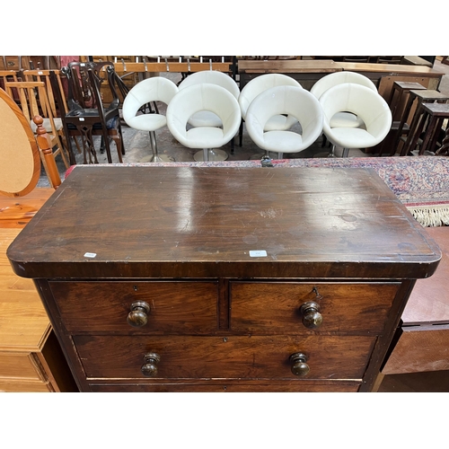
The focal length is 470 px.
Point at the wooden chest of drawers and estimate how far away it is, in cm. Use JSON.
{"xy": [224, 277], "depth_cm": 131.0}
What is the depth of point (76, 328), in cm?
140.7
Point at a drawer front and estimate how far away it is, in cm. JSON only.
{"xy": [224, 356], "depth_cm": 149.4}
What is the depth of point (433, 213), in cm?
217.7
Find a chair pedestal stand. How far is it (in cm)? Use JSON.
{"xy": [210, 155], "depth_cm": 424.7}
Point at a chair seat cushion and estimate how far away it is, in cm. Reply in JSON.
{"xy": [352, 137], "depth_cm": 337.7}
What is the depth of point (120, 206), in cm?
146.7
